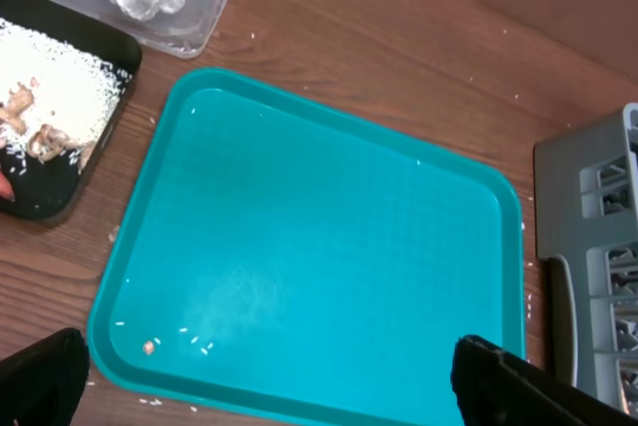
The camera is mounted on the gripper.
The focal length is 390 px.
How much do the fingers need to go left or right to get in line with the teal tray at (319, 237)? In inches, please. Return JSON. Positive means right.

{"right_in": 1.8}

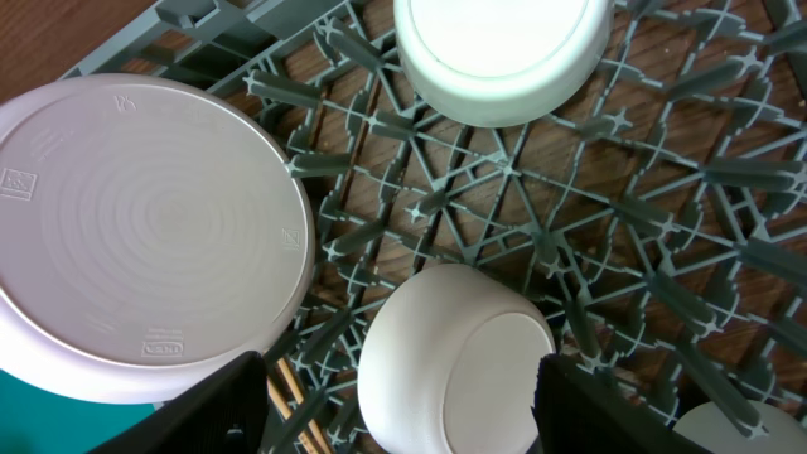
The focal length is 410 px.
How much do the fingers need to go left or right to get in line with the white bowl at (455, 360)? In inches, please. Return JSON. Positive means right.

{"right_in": 1.0}

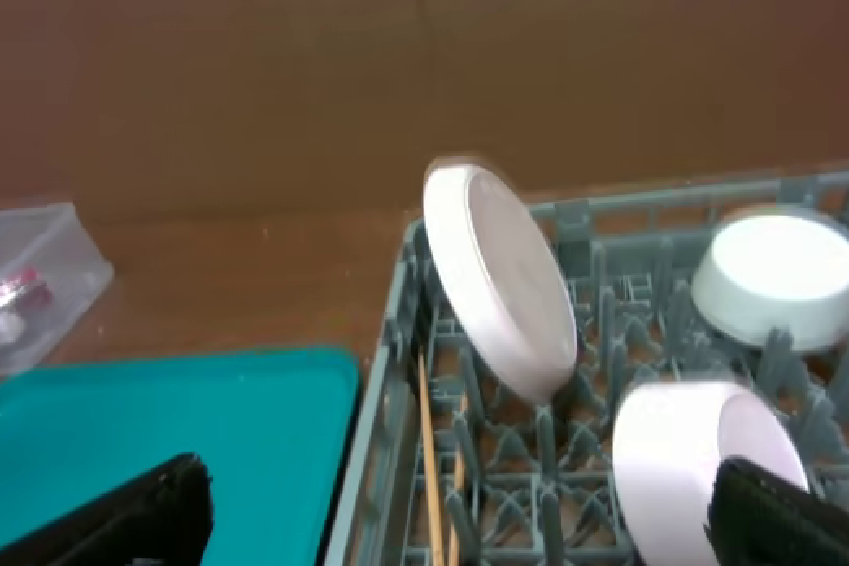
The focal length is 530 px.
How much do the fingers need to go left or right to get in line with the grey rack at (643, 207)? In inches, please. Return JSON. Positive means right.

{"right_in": 6.2}

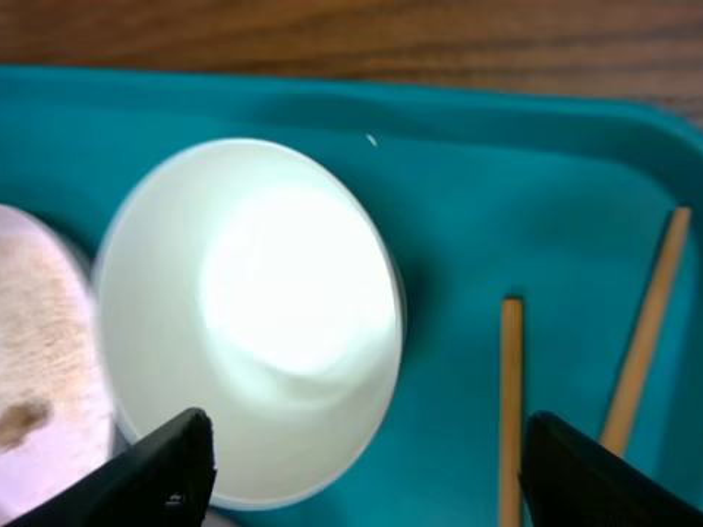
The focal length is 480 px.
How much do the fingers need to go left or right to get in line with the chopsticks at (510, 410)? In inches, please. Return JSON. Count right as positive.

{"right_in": 2.0}

